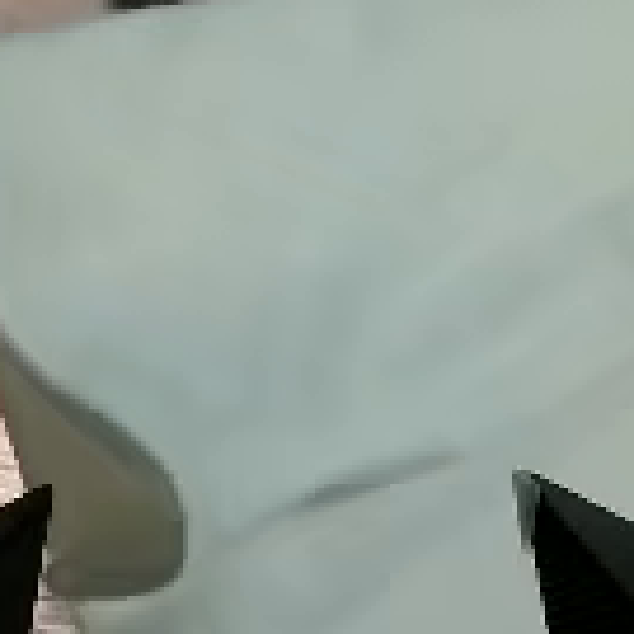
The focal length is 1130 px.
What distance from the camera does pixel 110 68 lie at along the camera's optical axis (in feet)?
0.81

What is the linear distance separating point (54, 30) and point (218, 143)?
4.4 cm

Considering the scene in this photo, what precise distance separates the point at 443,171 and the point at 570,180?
0.05 metres

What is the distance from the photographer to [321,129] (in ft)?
0.91

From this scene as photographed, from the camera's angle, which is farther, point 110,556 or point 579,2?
point 579,2

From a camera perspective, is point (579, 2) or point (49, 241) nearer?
point (49, 241)

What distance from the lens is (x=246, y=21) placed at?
268 mm

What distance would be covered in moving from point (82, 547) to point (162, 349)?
4.5 centimetres

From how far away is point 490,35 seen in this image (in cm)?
31.4

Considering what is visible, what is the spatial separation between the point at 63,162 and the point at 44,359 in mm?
42

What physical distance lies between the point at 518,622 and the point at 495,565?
0.02 meters

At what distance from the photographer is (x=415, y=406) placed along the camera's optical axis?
0.932 ft

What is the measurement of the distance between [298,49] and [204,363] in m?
0.08

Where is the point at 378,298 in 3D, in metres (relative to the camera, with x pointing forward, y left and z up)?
(0.279, -0.015, 0.005)

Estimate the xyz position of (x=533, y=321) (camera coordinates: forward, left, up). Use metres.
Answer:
(0.311, -0.059, -0.001)

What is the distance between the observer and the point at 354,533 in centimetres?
27.1

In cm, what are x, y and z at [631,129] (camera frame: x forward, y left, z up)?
(34.5, -9.5, 5.7)

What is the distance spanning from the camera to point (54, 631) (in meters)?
0.23

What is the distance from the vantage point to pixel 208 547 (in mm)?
245

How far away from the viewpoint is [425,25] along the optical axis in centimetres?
30.0

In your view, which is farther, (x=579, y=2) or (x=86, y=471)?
(x=579, y=2)
